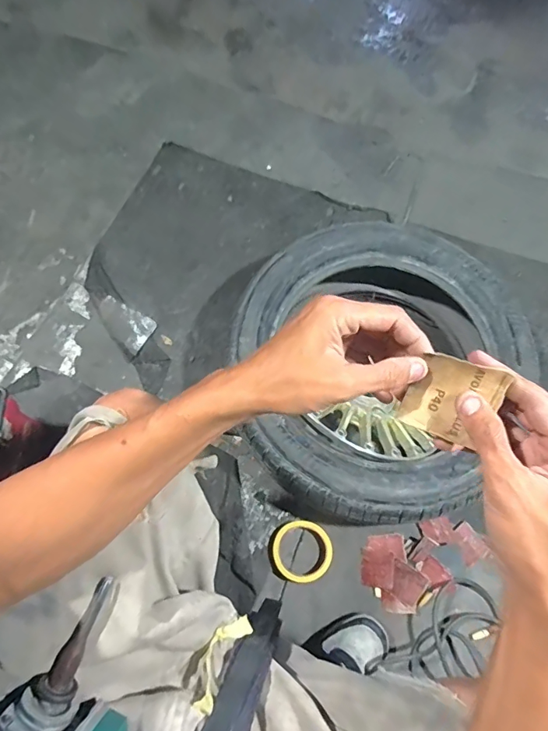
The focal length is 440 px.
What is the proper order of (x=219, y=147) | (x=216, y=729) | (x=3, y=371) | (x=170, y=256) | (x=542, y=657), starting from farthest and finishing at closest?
1. (x=219, y=147)
2. (x=170, y=256)
3. (x=3, y=371)
4. (x=216, y=729)
5. (x=542, y=657)

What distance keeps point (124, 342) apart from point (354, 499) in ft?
1.724

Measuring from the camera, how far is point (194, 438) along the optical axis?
1.005 feet

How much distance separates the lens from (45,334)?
34.83 inches

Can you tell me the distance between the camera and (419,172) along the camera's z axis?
1.053m

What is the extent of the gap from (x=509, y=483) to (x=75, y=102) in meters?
1.296

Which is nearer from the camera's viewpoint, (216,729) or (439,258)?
(216,729)

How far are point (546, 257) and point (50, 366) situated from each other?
1081mm

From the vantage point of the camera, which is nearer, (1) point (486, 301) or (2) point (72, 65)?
(1) point (486, 301)

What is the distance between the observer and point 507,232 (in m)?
1.012

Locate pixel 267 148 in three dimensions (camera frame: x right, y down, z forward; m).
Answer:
(-0.015, -0.523, 1.076)

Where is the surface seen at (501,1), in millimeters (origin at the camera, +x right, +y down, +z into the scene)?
(678, -1082, 1328)

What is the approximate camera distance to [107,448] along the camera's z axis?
0.987 ft

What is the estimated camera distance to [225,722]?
372mm

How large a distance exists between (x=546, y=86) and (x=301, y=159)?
2.411 feet

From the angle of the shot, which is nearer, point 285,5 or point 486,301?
point 486,301

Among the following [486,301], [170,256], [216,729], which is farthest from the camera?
[170,256]

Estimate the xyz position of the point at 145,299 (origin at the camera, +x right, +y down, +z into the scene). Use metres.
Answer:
(-0.262, -0.135, 0.906)

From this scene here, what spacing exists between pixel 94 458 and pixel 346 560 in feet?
1.860

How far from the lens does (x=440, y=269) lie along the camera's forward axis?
2.538ft

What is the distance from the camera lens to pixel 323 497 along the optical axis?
2.060ft

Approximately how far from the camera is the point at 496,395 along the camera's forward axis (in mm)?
296

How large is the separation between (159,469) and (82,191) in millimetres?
909
